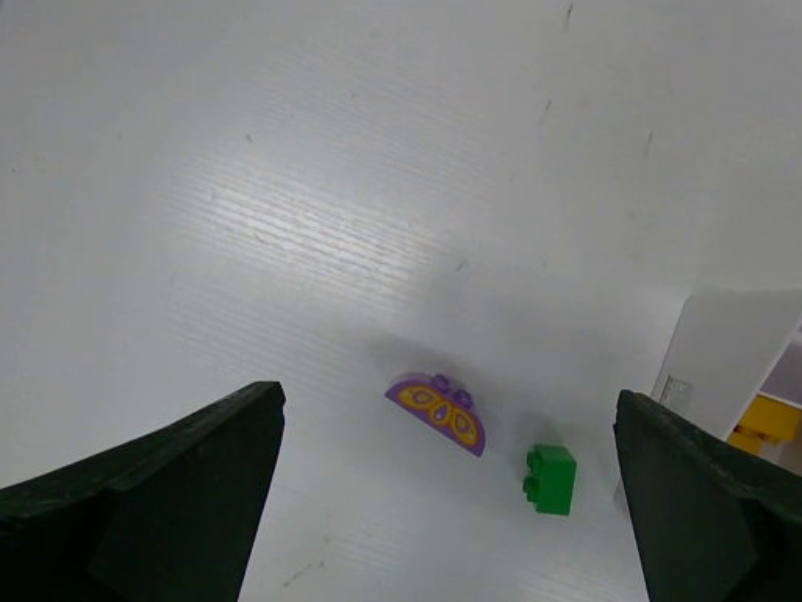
Query: teleop check: sideways distance from claw to the purple lego at pixel (x=441, y=404)?
Result: left 1.1 cm
Query: Relative to the gripper, is the green lego at pixel (x=549, y=483) on the left? True or false?
Result: false
Query: How much reach is still needed along the approach axis to get level with the purple lego at pixel (x=441, y=404)?
Result: about 10.1 cm
Query: Question for the scene: gripper goes 4 cm ahead in its facing direction — is the green lego at pixel (x=549, y=483) still beyond it? True or false?
Result: true
